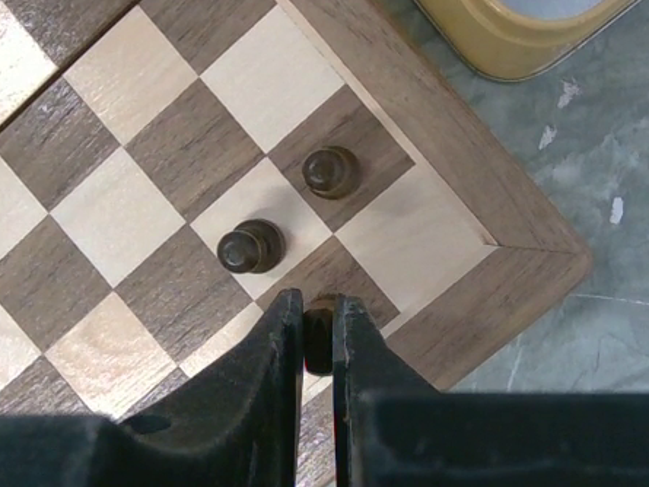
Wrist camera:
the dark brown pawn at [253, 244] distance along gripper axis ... 0.02 m
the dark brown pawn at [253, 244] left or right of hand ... left
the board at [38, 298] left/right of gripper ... left
